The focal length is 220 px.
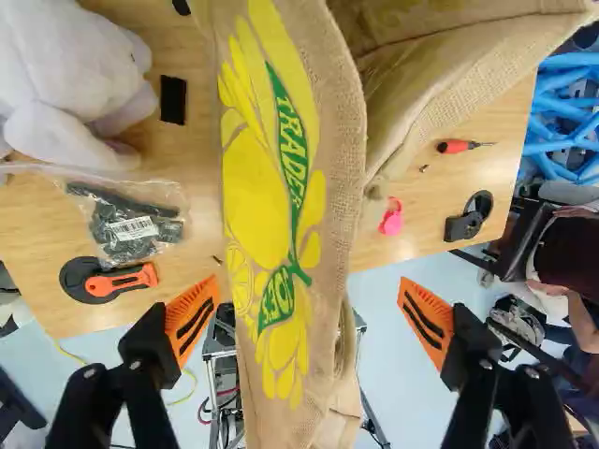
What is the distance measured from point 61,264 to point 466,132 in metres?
0.79

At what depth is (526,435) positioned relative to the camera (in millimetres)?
83

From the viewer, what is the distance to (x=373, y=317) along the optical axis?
153.8cm

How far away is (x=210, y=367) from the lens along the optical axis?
685 millimetres

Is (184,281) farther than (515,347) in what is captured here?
No

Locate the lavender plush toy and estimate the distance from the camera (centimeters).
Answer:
[75,75], 17.9 centimeters

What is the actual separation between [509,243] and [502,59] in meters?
1.35

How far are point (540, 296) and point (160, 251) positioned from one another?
1.72 m

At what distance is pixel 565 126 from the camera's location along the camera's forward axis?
1324mm

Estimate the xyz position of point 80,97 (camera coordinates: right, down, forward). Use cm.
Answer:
(-20.2, -12.1, 19.1)

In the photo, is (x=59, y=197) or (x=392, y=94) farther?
(x=59, y=197)

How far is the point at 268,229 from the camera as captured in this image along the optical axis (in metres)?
0.26

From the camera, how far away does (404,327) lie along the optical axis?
1.66 m

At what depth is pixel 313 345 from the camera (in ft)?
0.62

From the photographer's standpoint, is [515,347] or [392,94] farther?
[515,347]

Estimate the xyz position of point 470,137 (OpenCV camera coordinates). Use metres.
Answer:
(0.347, -0.207, 0.480)

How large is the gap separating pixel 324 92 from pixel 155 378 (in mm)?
155

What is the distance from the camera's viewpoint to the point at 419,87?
133mm
